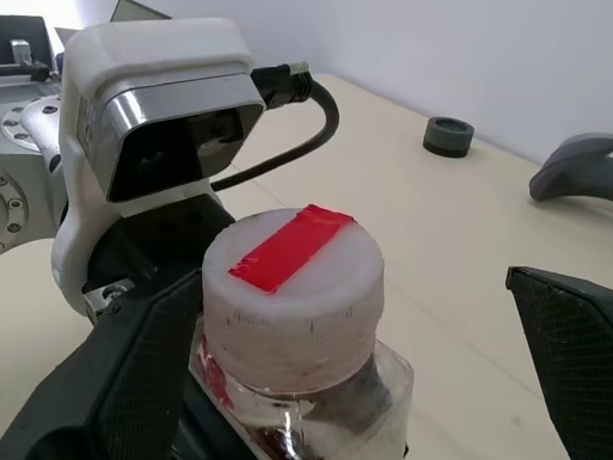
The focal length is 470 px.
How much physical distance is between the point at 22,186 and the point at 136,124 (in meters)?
0.104

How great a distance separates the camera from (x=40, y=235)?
0.647ft

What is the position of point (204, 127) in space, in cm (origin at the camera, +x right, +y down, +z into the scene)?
(-2.6, -2.6, 12.0)

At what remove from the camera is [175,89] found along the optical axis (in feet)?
0.369

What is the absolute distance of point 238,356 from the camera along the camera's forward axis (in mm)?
102

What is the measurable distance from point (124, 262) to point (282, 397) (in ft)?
0.272

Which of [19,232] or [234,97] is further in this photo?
[19,232]

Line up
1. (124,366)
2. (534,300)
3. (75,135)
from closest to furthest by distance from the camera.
1. (124,366)
2. (534,300)
3. (75,135)

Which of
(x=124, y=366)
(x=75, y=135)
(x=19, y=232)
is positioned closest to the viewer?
(x=124, y=366)

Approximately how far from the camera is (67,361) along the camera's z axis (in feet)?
0.218

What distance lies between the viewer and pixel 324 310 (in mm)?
96

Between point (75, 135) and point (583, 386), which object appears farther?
point (75, 135)

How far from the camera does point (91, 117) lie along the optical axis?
11.3cm

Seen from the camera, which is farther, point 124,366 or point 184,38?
point 184,38

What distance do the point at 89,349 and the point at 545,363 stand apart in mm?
80

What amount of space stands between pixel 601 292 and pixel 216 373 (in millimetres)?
82

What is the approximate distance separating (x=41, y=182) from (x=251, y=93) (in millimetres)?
109

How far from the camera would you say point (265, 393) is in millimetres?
107

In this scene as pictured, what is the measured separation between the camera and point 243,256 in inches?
4.22

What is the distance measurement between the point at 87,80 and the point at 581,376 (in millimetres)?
115

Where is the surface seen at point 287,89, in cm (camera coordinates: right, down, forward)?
(-0.6, -4.5, 15.0)

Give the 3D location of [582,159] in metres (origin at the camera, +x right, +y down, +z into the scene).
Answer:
(0.293, -0.075, 0.495)

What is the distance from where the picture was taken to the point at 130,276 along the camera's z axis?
0.159 metres
